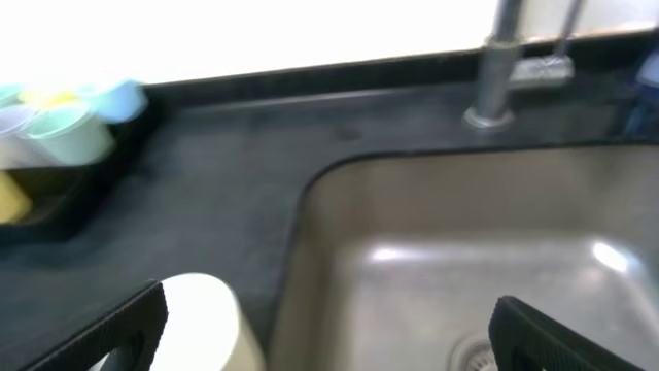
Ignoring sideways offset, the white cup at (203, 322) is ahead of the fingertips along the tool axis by 6.1 cm.
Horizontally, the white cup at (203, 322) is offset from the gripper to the left.
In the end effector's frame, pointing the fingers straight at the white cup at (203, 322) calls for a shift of 7.4 cm to the left and 8.7 cm down.
